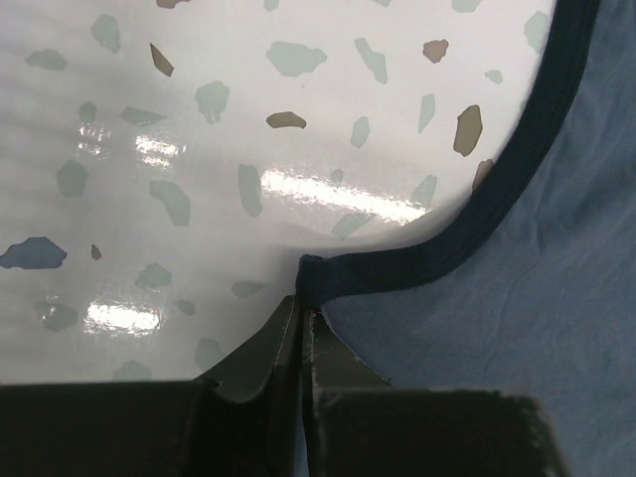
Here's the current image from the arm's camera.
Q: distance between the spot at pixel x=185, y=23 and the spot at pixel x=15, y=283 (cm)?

Close to 10.3 cm.

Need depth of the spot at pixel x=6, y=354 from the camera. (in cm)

Depth: 13.0 cm.

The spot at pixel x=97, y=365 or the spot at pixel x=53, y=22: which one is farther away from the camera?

The spot at pixel x=97, y=365 is further.

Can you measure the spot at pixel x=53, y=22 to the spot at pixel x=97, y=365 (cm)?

I get 11.3 cm.

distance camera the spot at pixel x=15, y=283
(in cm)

Close to 12.7 cm.

